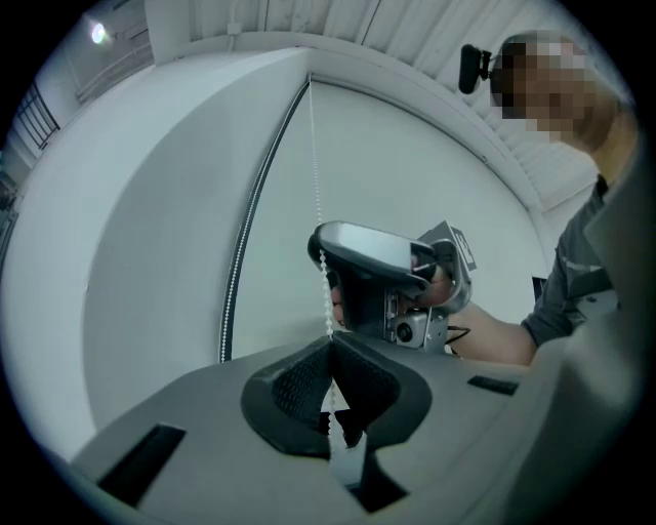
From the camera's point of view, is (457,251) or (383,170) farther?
(383,170)

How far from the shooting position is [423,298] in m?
0.14

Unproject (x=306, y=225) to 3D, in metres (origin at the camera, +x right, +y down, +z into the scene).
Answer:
(-0.043, -0.070, 0.300)

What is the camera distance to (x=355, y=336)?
0.09m

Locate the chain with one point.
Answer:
(324, 269)

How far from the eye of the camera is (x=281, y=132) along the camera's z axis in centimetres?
37.8

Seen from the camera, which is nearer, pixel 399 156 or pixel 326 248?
pixel 326 248

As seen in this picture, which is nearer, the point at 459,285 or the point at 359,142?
the point at 459,285

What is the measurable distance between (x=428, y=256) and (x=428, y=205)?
0.38 m

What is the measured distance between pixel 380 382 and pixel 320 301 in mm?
204

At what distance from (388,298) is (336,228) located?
0.282ft

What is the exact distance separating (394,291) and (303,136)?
1.617 ft

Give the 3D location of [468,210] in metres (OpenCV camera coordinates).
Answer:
(0.569, -0.201, 0.483)

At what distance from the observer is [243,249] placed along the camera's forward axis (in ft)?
0.85

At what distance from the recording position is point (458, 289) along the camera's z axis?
0.408 feet

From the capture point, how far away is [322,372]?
0.284 feet

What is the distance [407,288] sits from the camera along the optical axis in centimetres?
14.0

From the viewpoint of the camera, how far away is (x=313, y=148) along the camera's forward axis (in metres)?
0.38
